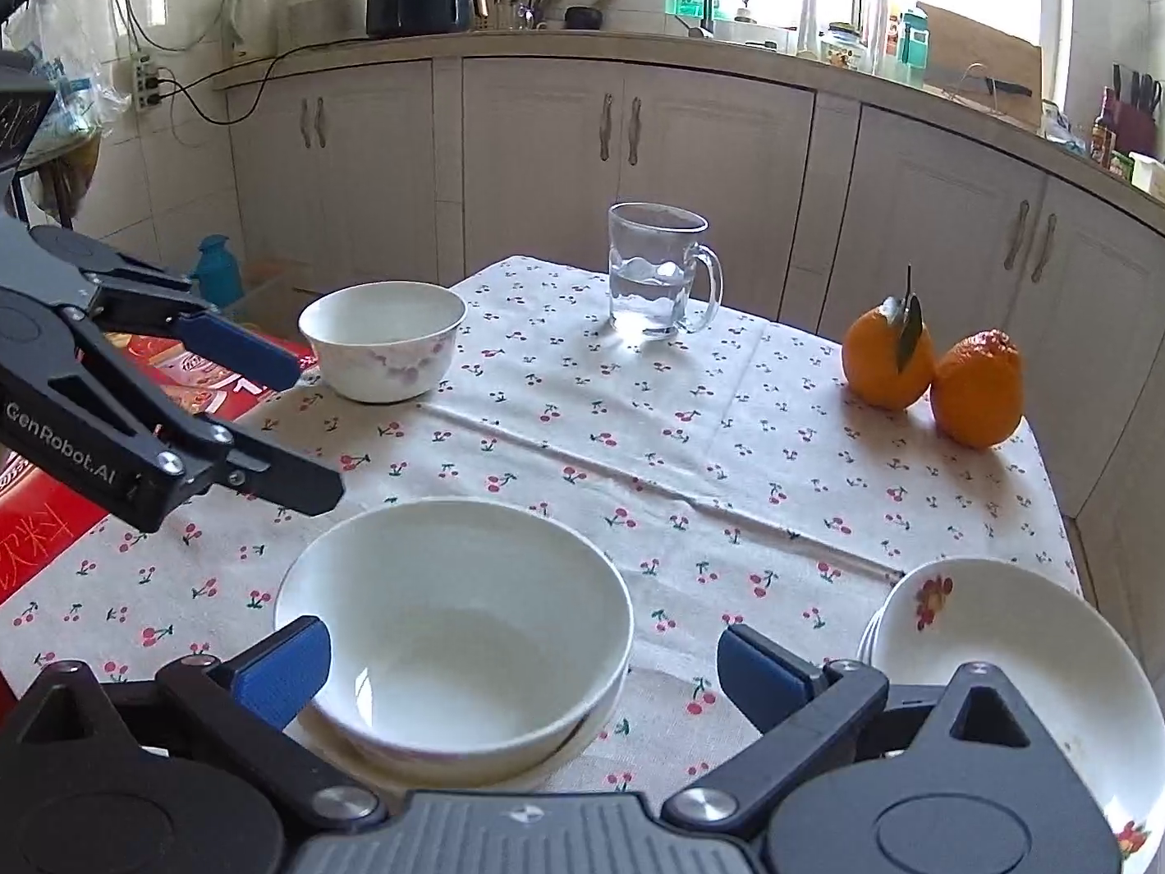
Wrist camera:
In this photo, of the small white plate @ column 955, row 612 and the red carton @ column 24, row 519, the one closer to the camera is the small white plate.
The estimated width of the bowl @ column 375, row 319 is 8.9 centimeters.
